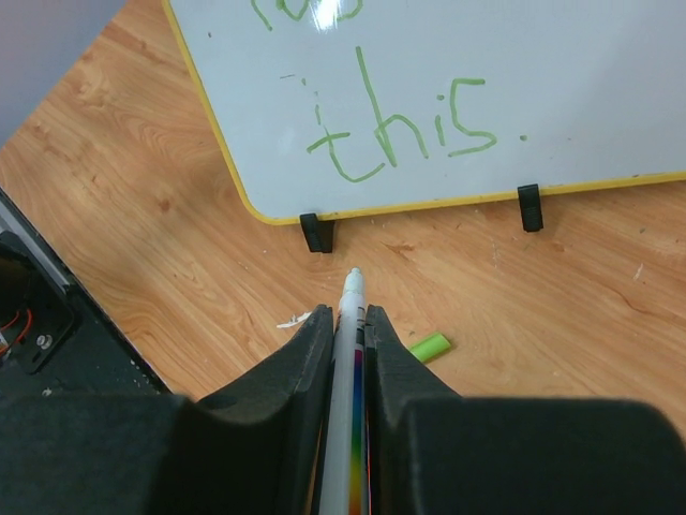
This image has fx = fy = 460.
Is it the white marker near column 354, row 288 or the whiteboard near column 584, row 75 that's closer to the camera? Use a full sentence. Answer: In the depth comparison of the white marker near column 354, row 288 and the whiteboard near column 584, row 75, the closer one is the white marker.
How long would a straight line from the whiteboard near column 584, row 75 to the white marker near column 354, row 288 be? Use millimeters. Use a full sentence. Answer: The direct distance between the whiteboard near column 584, row 75 and the white marker near column 354, row 288 works out to 198 mm.
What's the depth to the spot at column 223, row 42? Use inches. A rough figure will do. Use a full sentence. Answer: The depth of the spot at column 223, row 42 is 12 in.
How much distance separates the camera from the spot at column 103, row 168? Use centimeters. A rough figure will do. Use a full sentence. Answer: In camera coordinates, the spot at column 103, row 168 has a depth of 54 cm.
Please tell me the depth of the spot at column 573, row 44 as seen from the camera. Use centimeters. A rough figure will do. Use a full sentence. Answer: The spot at column 573, row 44 appears at a camera distance of 25 cm.
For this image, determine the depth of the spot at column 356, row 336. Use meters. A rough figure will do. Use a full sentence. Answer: In this image, the depth of the spot at column 356, row 336 is roughly 0.12 m.
